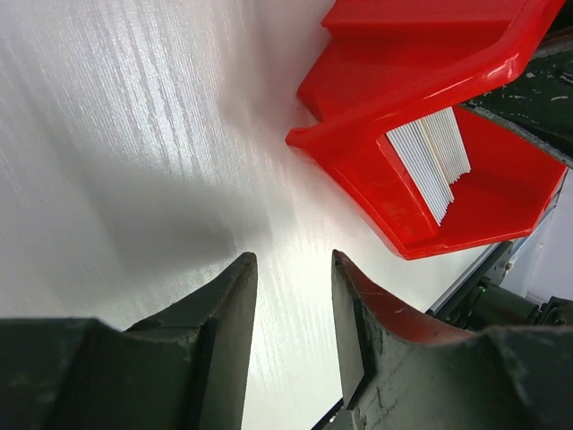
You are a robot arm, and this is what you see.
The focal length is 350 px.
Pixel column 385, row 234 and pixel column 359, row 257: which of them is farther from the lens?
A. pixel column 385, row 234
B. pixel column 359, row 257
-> B. pixel column 359, row 257
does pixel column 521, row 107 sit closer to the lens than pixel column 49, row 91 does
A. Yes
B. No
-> B. No
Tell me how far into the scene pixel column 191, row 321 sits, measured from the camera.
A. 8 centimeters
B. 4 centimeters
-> A. 8 centimeters
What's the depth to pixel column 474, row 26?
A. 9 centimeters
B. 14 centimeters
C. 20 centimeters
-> A. 9 centimeters
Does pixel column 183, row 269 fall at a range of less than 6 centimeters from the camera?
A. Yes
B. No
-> B. No
